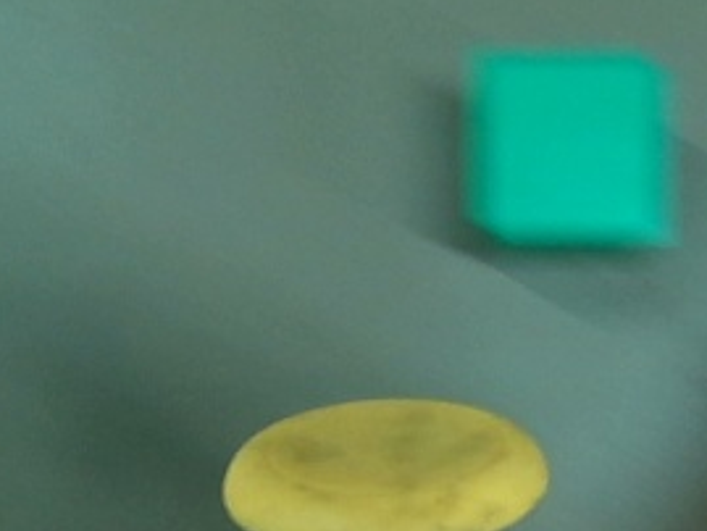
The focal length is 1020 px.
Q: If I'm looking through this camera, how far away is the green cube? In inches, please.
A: About 10.7 inches.
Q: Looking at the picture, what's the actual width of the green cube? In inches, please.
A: I'd say 2.1 inches.
